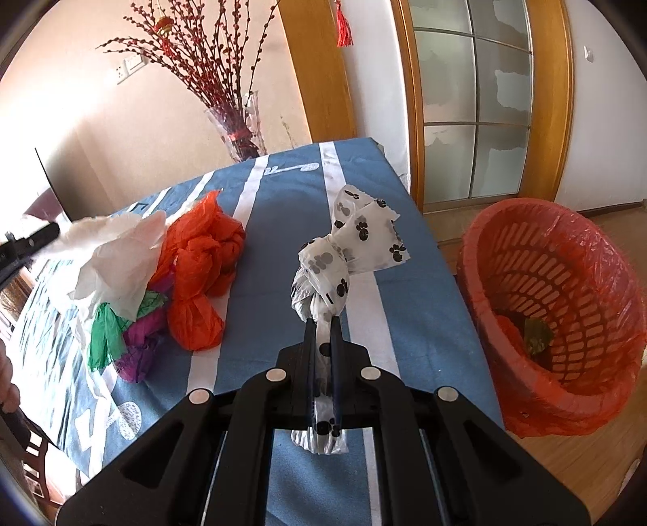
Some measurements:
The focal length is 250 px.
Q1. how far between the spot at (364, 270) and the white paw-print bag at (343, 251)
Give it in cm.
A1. About 1.5 centimetres.

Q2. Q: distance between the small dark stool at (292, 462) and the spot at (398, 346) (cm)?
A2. Not in frame.

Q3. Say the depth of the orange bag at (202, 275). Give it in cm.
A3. About 18.9 centimetres.

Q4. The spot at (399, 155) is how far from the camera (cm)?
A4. About 87.3 centimetres.

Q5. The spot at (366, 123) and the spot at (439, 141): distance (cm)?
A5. About 57.1 centimetres.

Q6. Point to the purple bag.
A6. (141, 348)

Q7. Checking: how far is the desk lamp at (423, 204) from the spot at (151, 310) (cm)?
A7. Can't see any desk lamp.

